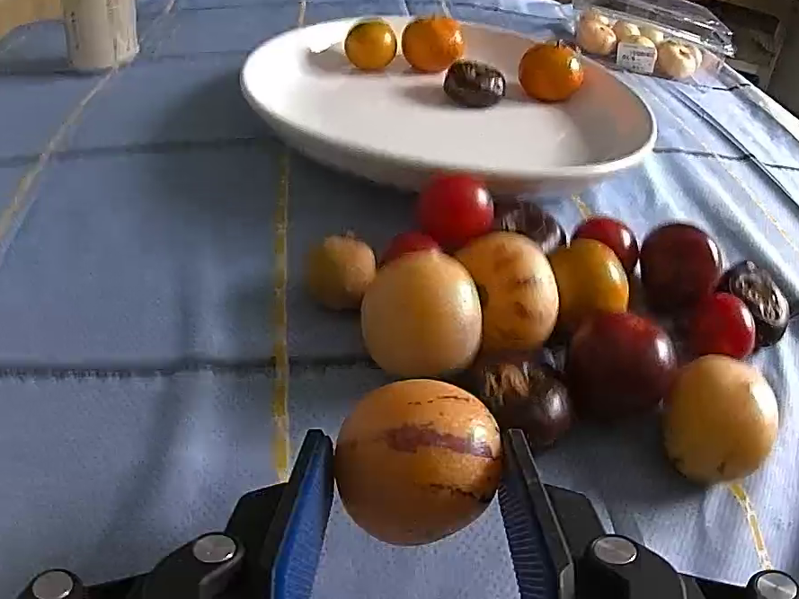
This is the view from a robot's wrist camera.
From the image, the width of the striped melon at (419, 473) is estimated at 34 mm.
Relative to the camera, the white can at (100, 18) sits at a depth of 344 mm.
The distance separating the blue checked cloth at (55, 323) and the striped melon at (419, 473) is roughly 176 mm.
